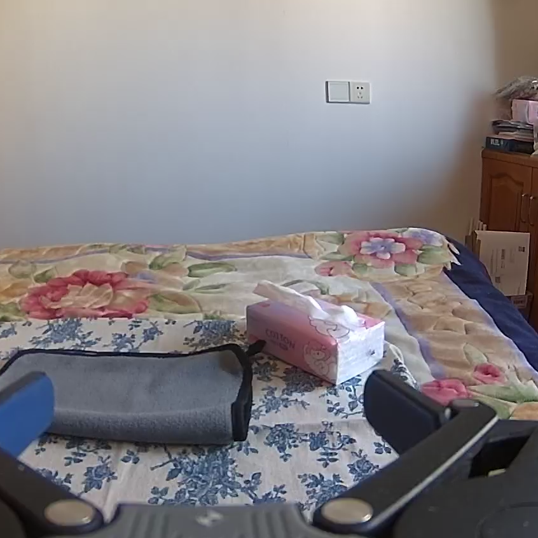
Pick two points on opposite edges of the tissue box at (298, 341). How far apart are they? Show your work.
Physical size ≈ 17.4 cm
Endpoints: (247, 333), (383, 355)
Size in the image = √((383 - 247)² + (355 - 333)²) = 138 px
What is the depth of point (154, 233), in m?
1.877
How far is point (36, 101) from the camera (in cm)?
175.6
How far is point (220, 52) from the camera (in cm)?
166.7
